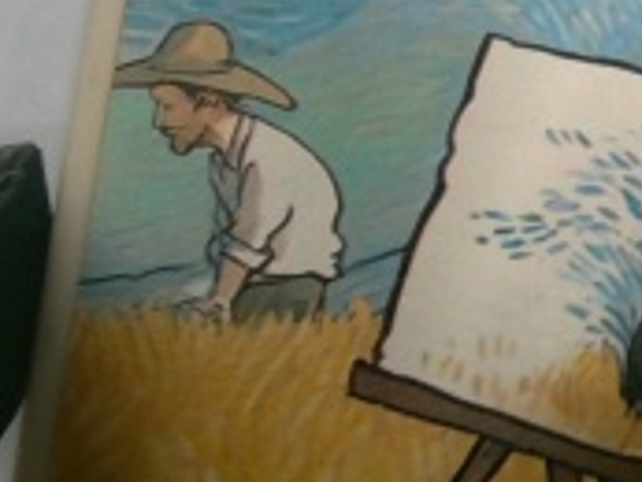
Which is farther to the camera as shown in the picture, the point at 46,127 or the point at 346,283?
the point at 46,127

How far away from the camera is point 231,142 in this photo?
0.078m

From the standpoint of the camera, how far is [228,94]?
7.8 centimetres

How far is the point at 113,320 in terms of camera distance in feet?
0.259

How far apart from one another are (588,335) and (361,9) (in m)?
0.038

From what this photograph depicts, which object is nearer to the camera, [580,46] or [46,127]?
[580,46]

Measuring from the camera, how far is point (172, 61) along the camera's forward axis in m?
0.079

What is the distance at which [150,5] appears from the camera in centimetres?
8.0

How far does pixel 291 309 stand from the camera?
0.077 meters

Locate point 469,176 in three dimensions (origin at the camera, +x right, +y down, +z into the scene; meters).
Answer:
(0.014, -0.006, 0.077)

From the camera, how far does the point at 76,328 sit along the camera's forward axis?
8.0 centimetres

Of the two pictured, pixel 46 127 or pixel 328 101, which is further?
pixel 46 127

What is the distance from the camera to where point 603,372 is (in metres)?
0.075

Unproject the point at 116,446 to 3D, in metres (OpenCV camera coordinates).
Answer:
(-0.019, 0.020, 0.079)

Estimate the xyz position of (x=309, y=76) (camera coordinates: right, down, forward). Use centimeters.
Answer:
(-0.1, -1.6, 7.8)

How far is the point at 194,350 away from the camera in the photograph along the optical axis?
7.7 centimetres

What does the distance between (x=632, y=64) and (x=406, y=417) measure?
0.041 m

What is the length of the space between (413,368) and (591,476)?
2.4 cm
